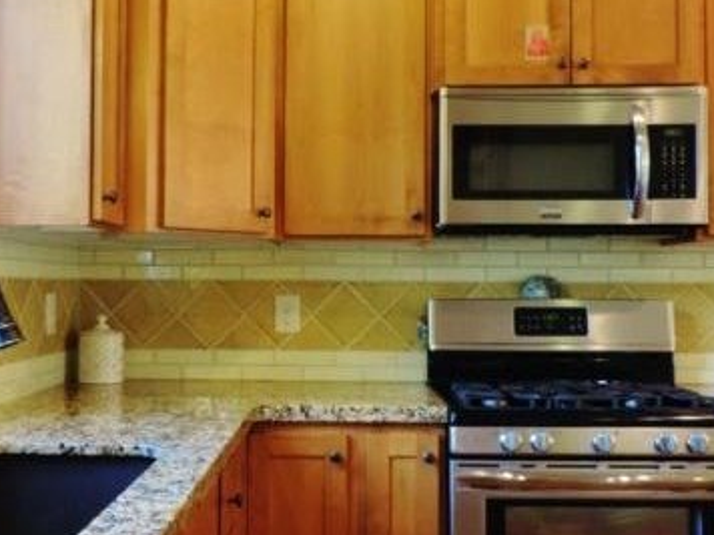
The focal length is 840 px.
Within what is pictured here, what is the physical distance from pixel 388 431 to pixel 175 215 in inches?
31.3

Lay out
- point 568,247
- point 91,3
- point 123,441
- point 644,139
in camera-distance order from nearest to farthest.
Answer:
point 123,441 < point 91,3 < point 644,139 < point 568,247

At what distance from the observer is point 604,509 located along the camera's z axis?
215cm

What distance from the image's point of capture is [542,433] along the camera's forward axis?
2.12 metres

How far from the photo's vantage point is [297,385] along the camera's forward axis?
8.47 feet

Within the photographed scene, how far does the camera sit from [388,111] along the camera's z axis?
2472mm

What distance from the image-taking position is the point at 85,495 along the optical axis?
5.12 ft

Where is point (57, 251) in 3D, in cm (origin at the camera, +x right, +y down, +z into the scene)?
(-92, -5, 251)

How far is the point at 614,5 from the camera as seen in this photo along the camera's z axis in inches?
96.6

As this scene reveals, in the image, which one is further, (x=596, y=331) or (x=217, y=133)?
(x=596, y=331)

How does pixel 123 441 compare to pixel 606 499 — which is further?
pixel 606 499

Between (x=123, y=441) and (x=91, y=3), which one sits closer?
(x=123, y=441)

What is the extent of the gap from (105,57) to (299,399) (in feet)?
3.31

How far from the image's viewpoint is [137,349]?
8.93ft

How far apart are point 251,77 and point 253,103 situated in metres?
0.07

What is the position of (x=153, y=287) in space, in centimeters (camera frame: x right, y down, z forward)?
(-68, 7, 274)

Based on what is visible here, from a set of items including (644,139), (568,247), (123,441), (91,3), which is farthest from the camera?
(568,247)

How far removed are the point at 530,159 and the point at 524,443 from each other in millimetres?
816

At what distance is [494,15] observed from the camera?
2441 millimetres

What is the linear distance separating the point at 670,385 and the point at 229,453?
5.01ft

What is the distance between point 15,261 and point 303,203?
825mm

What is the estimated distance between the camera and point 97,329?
8.43 ft

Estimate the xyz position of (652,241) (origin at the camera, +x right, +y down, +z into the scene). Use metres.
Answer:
(0.94, -0.08, 2.76)
